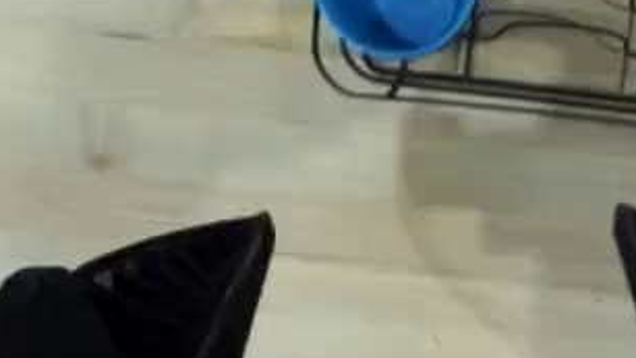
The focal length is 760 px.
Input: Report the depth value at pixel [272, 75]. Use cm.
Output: around 50.2 cm
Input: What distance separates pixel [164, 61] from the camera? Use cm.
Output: around 51.3 cm
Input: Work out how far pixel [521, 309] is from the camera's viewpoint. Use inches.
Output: around 19.2 in
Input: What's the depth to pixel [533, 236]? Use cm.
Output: around 48.3 cm
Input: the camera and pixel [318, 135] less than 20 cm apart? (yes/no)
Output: no
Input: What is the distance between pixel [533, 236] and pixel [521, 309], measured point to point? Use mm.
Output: around 49 mm
